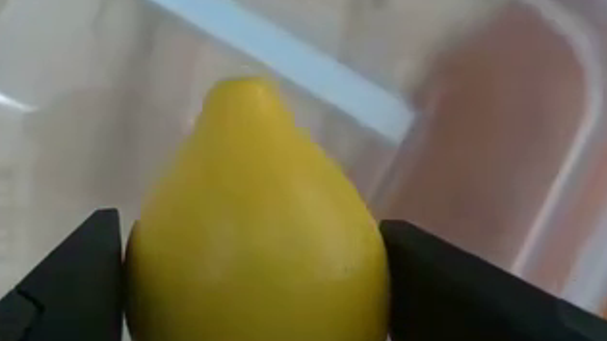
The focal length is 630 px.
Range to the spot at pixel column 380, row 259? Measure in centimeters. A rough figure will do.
10 centimeters
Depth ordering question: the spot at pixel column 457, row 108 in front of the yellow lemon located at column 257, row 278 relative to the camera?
Nope
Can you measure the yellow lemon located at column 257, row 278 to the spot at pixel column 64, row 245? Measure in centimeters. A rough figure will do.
3 centimeters
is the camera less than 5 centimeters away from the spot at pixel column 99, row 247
Nope
